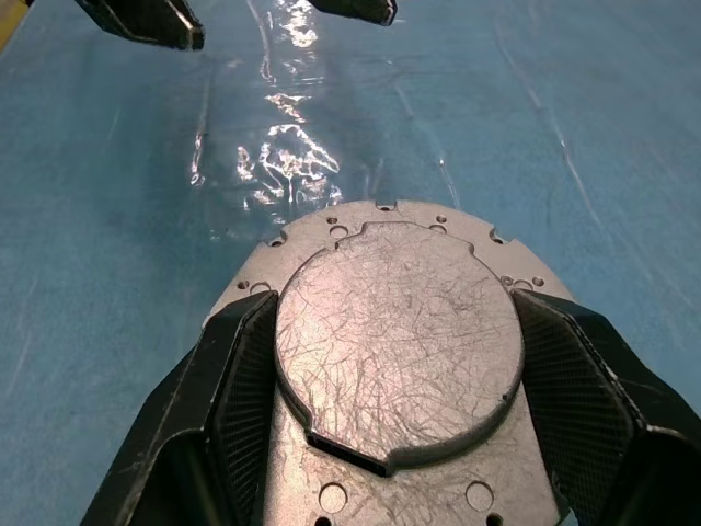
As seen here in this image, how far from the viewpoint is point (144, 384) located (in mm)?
115

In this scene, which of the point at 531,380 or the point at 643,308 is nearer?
the point at 531,380

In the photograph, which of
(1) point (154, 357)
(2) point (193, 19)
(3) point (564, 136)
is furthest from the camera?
(3) point (564, 136)

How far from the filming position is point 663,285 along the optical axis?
0.464 feet

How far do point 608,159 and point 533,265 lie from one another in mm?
99

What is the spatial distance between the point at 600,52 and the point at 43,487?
287mm

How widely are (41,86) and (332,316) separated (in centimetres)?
20.1

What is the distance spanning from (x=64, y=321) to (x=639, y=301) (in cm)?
17.7

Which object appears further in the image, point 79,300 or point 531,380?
point 79,300

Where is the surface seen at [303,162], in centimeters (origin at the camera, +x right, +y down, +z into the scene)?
(-1.8, -4.2, 17.3)

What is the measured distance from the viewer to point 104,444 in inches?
4.17

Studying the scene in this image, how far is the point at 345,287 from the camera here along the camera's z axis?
0.317 ft

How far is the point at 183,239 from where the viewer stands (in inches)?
5.69

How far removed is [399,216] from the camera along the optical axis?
12.1 cm

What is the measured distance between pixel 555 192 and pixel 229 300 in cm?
12.9

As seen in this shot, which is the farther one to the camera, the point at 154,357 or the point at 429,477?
the point at 154,357

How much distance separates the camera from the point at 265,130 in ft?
0.59

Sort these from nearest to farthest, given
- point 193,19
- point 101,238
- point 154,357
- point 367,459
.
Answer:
point 367,459 < point 193,19 < point 154,357 < point 101,238

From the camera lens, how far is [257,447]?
0.251ft

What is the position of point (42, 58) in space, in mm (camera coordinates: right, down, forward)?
(-155, -106, 213)

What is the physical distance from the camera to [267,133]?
181 mm

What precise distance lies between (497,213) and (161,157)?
0.13 meters

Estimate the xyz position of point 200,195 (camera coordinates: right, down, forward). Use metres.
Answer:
(-0.054, -0.026, 0.157)
